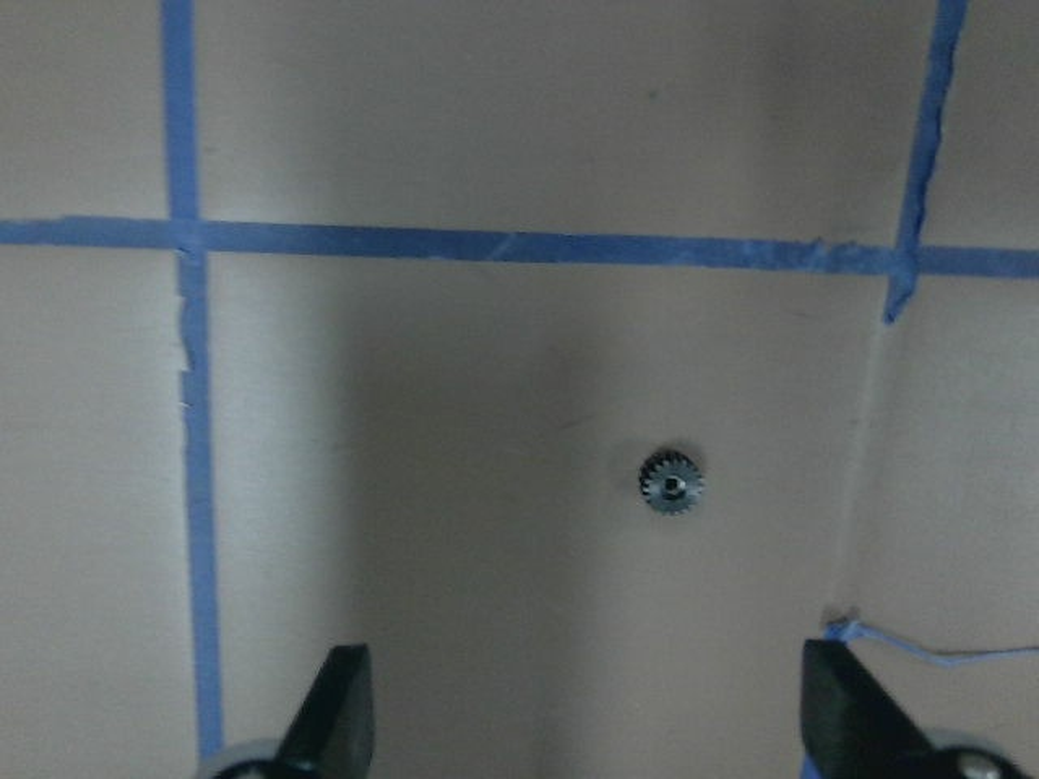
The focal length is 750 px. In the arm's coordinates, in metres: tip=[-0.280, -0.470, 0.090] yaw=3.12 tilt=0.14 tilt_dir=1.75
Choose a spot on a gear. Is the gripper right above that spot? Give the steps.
Gear: pixel (669, 477)
Going straight down, the gripper lands at: (551, 488)
Error right in the picture: about 0.041 m
Error up in the picture: about 0.003 m
Picture right, in the arm's axes = (cos(yaw), sin(yaw)) = (cos(3.12), sin(3.12)) = (-1.000, 0.022)
Picture up, in the arm's axes = (-sin(yaw), cos(yaw)) = (-0.022, -1.000)
Move = error right * picture right + error up * picture up = 0.041 * (-1.000, 0.022) + 0.003 * (-0.022, -1.000) = (-0.041, -0.002) m
Goal = tip + move = (-0.280, -0.470) + (-0.041, -0.002) = (-0.321, -0.472) m
Length of the move = sqrt((-0.041)^2 + (-0.002)^2) = 0.041 m
Lined up (within 0.02 m)? 0.041 >= 0.02, so no
